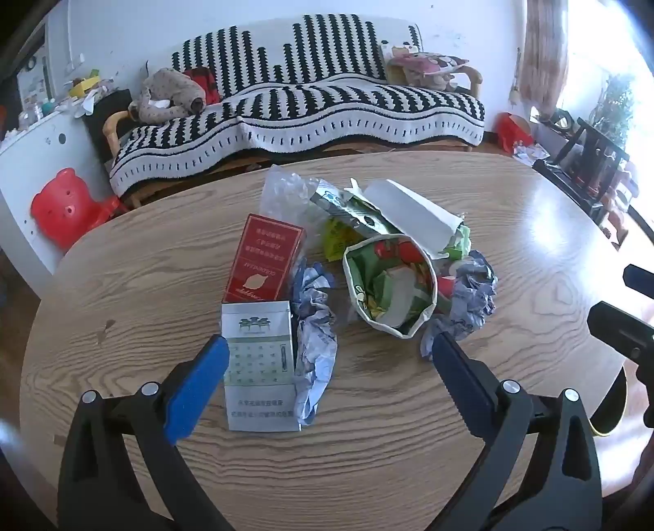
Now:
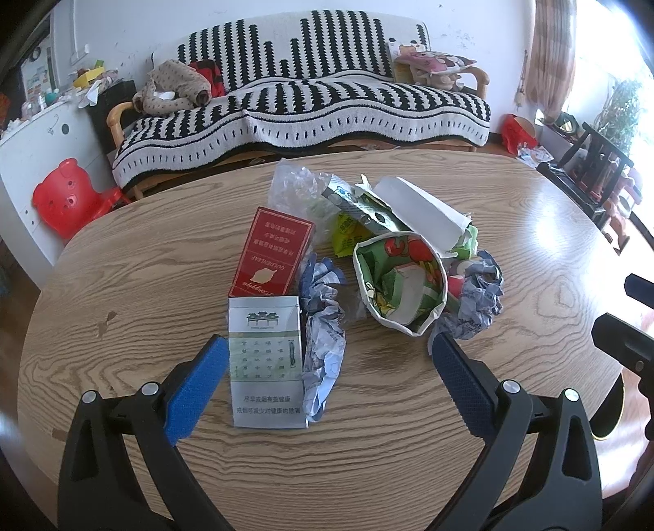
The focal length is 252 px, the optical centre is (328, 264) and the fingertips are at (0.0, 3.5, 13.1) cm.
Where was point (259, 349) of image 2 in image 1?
[252, 354]
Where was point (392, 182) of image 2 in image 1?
[382, 185]
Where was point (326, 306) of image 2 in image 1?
[317, 310]
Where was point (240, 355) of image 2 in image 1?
[233, 360]
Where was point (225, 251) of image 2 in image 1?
[219, 258]
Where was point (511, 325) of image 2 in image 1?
[507, 325]
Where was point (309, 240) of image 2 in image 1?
[299, 245]
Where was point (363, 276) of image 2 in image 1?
[352, 280]
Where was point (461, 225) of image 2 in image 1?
[452, 226]
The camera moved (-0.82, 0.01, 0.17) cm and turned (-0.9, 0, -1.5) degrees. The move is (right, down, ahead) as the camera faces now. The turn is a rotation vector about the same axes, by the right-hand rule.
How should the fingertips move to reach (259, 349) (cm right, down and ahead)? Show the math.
Same point in image 1: (252, 354)
Lens distortion: small
With the camera's turn undone = (252, 354) rotated by (0.9, 0, 1.5) degrees = (250, 348)
Shift in x = 250 − 259 = -9 px, too small to triangulate
Depth by eye ≈ 17.5 cm
Right of the camera ≈ -5.1 cm
Down from the camera ≈ 6.3 cm
Offset = (right, down, depth) − fingertips = (-5.1, 6.3, 17.5) − (0.0, 3.5, 13.1) = (-5.1, 2.8, 4.4) cm
Would closing now pinch that exact spot? no
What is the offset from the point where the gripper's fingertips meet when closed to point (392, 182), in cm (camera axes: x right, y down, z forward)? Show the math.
Same point in image 1: (382, 185)
Lens distortion: small
With the camera's turn undone = (382, 185) rotated by (0.9, 0, 1.5) degrees = (384, 182)
Shift in x = 384 − 392 = -8 px, too small to triangulate
Depth by eye ≈ 23.8 cm
Right of the camera ≈ 6.4 cm
Down from the camera ≈ -8.3 cm
Offset = (right, down, depth) − fingertips = (6.4, -8.3, 23.8) − (0.0, 3.5, 13.1) = (6.4, -11.8, 10.7) cm
Would closing now pinch that exact spot? no
